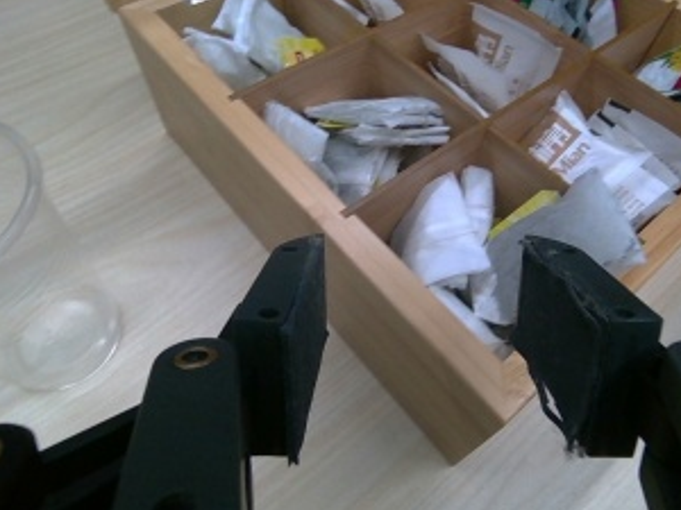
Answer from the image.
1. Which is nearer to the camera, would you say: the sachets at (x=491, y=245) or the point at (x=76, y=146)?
The sachets at (x=491, y=245) is closest.
